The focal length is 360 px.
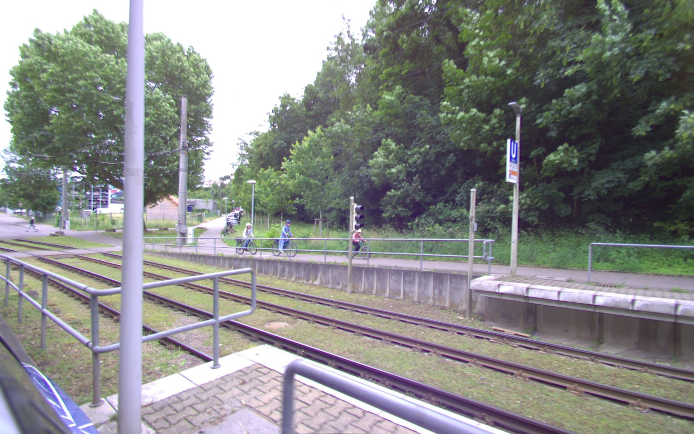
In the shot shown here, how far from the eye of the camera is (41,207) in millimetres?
59314

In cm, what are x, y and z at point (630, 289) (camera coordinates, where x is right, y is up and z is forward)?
(623, -155, 777)

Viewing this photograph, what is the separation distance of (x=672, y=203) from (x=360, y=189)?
41.5 feet

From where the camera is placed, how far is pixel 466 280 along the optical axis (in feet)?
31.3

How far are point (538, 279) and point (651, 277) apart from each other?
2.76 metres

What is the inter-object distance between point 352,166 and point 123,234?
3489cm

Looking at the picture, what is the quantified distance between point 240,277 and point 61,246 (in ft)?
78.9

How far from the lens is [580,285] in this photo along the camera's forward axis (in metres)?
8.16

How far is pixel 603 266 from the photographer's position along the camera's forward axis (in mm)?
10272

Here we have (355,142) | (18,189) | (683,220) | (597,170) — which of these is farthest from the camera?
(18,189)

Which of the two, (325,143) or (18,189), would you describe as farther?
(18,189)

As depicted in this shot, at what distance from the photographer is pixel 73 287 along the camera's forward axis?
13.5m

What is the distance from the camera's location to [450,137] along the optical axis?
14469 millimetres

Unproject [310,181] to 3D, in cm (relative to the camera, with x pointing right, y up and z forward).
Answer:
(-187, 200, 2142)

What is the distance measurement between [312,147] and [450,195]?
8850mm

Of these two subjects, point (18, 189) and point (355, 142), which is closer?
point (355, 142)

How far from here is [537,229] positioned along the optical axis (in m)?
14.6

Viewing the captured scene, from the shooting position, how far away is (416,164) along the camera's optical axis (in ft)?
52.4

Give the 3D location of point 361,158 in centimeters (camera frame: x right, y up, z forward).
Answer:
(108, 298, 1946)

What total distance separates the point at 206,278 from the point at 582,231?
1511 centimetres

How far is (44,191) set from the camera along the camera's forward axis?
195 feet

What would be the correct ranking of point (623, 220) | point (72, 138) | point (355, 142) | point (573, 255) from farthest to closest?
point (72, 138) > point (355, 142) > point (623, 220) > point (573, 255)

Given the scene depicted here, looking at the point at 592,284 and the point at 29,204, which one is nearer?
the point at 592,284
